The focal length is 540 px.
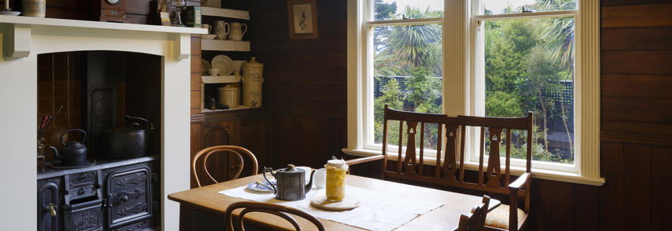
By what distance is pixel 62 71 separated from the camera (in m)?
3.33

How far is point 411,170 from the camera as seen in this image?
3.27m

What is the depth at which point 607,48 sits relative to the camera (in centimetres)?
288

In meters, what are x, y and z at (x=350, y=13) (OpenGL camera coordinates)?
(0.10, 0.73, -3.83)

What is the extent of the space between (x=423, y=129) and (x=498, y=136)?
0.46 m

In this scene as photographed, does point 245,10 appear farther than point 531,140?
Yes

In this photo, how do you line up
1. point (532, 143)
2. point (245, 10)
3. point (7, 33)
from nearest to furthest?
1. point (7, 33)
2. point (532, 143)
3. point (245, 10)

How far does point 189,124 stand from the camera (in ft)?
11.9

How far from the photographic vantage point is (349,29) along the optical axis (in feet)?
12.6

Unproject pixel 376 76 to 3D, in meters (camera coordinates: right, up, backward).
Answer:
(0.29, 0.28, -3.86)

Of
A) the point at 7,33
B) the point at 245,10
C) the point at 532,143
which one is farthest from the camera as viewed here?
the point at 245,10

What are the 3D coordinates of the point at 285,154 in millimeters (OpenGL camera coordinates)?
(-408, -316, -4333)

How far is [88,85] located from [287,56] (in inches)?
58.9

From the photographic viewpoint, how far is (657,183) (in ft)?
9.15

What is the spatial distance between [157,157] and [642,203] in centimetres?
285

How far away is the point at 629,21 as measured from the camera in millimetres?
2797

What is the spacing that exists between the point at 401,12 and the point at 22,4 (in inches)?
88.6

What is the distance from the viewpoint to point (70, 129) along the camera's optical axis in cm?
342

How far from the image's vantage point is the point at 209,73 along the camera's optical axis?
4177 millimetres

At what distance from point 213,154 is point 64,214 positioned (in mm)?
1244

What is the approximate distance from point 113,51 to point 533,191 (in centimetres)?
280

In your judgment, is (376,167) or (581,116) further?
(376,167)

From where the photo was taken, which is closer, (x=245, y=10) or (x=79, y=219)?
(x=79, y=219)
